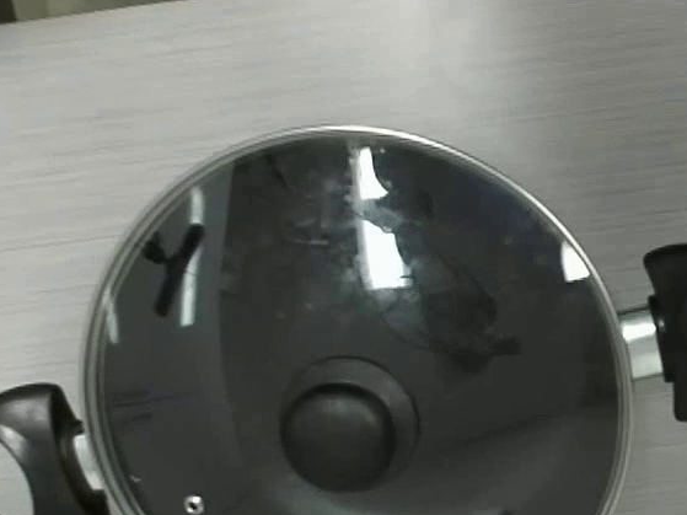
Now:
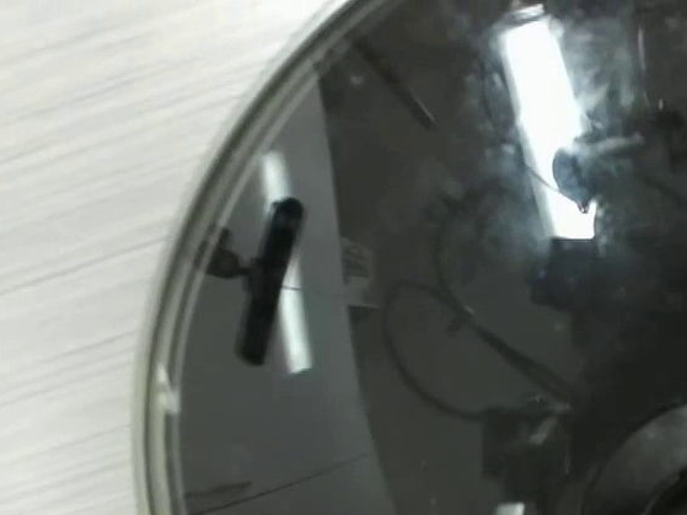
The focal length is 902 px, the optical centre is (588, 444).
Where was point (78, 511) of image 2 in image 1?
hidden
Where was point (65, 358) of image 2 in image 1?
[52, 292]
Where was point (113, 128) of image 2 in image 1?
[106, 168]
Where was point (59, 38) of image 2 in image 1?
[84, 115]
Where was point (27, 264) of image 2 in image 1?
[40, 234]
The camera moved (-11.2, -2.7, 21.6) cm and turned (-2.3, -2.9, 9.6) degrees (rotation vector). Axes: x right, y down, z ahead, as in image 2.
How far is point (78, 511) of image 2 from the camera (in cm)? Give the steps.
Match in image 1: hidden, so can't triangulate
Depth by eye ≈ 31.3 cm
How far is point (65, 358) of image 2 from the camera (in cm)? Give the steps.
Match in image 1: (52, 292)
Lens distortion: small
Corrected for the turn = (52, 292) rotated by (2.3, 2.9, -9.6) degrees = (89, 346)
Parallax in x = 89 - 65 = 24 px
Pixels from centre = 89 - 588 = -499 px
Depth = (focal length · move right - pixels from centre · move ahead) / parallax = (902 · (-11.2) - (-499) · 21.6) / 24 = (-10102.4 - (-10778.4)) / 24 = 676 / 24 = 28.2 cm
